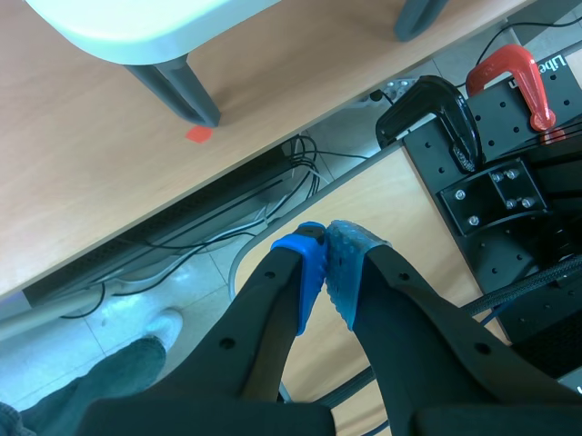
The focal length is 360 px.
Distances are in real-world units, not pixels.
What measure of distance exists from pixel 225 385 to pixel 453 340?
0.042 meters

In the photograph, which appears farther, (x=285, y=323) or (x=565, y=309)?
(x=565, y=309)

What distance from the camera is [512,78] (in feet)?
1.230

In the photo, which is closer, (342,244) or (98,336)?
(342,244)

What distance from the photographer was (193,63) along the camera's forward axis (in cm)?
39.3

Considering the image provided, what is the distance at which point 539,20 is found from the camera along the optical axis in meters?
1.052

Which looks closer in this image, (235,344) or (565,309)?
(235,344)

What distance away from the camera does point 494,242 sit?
37.6 centimetres

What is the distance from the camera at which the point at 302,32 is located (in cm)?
39.2

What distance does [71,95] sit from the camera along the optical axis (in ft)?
1.299

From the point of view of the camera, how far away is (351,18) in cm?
39.2

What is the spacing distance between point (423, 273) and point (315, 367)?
0.155 m

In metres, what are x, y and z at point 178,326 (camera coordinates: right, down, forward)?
(-0.372, 0.327, 1.148)

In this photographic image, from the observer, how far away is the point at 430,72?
1127 mm

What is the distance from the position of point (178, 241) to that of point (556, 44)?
4.142 feet

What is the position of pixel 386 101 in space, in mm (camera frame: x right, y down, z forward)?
(290, -392, 1124)

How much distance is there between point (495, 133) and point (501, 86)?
0.051 meters
